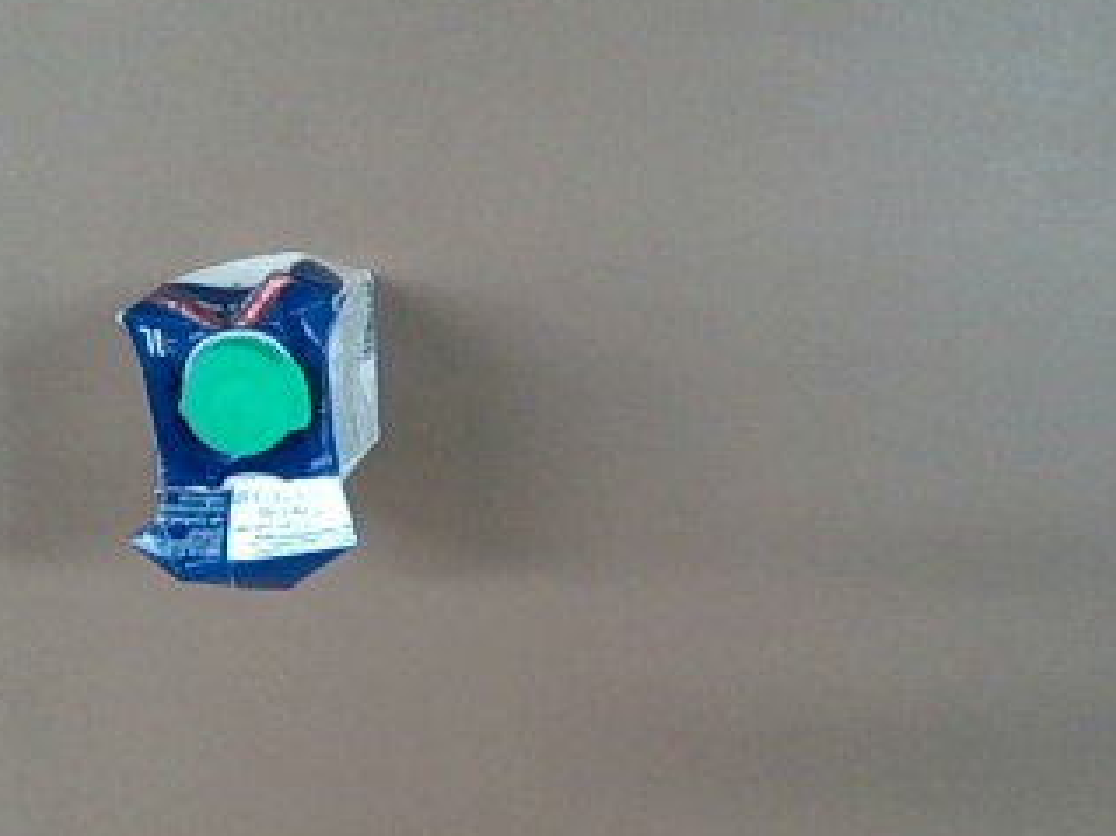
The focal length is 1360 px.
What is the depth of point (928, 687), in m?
0.595
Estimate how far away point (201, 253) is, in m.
0.542
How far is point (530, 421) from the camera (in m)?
0.562
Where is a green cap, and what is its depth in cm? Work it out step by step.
Position in the image: (250, 397)
Endpoints: (180, 395), (309, 395)
Apparent size = 309 − 180 = 129 px
True size ≈ 3.5 cm
Distance from the camera = focal length × true size ÷ apparent size = 1360 × 3.5 ÷ 129 = 36.9 cm
